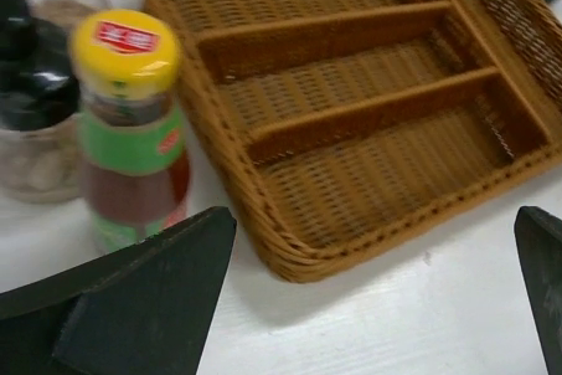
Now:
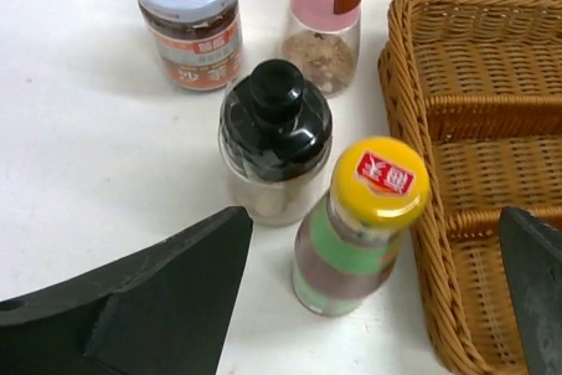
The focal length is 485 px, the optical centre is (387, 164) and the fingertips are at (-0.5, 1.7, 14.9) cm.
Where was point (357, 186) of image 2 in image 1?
[99, 50]
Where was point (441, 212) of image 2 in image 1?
[234, 133]
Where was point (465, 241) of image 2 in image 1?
[272, 164]
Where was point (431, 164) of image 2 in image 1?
[215, 100]
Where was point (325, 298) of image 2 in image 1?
[130, 228]
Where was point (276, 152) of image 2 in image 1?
[24, 91]
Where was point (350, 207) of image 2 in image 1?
[97, 72]
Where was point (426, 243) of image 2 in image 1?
[228, 166]
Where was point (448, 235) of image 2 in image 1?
[248, 155]
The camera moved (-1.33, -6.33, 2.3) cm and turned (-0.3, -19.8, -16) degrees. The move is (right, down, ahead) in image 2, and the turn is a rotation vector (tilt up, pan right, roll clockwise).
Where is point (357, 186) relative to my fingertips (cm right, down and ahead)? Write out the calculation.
Same point in image 1: (99, 50)
Lens distortion: small
Without the rotation = (99, 50) rotated by (0.3, 19.8, 16) degrees = (328, 16)
Disparity in y = 16 − 186 = -170 px
Pixels from centre = 16 − 164 = -148 px
Depth = (focal length × move down − pixels from centre × move ahead) / disparity = (485 × (-6.33) − (-148) × 2.3) / (-170) = (-3070.05 − (-340.4)) / (-170) = -2729.65 / (-170) = 16.1 cm
Right of the camera = (x − centre x) × depth / focal length = (357 − 387) × 16.1 / 485 = -1.0 cm
Down from the camera = (y − centre y) × depth / focal length = (186 − 164) × 16.1 / 485 = 0.7 cm
From the fingertips = (right, down, depth) − fingertips = (-1.0, 0.7, 16.1) − (-0.5, 1.7, 14.9) = (-0.5, -1.0, 1.2) cm
Between the fingers? maybe
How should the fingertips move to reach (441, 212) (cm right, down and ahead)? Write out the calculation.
Same point in image 1: (234, 133)
Lens distortion: small
Without the rotation = (234, 133) rotated by (0.3, 19.8, 16) degrees = (418, 115)
Disparity in y = 115 − 212 = -97 px
Pixels from centre = 115 − 164 = -49 px
Depth = (focal length × move down − pixels from centre × move ahead) / disparity = (485 × (-6.33) − (-49) × 2.3) / (-97) = (-3070.05 − (-112.7)) / (-97) = -2957.35 / (-97) = 30.5 cm
Right of the camera = (x − centre x) × depth / focal length = (441 − 387) × 30.5 / 485 = 3.4 cm
Down from the camera = (y − centre y) × depth / focal length = (212 − 164) × 30.5 / 485 = 3.0 cm
From the fingertips = (right, down, depth) − fingertips = (3.4, 3.0, 30.5) − (-0.5, 1.7, 14.9) = (3.9, 1.3, 15.6) cm
Between the fingers? no
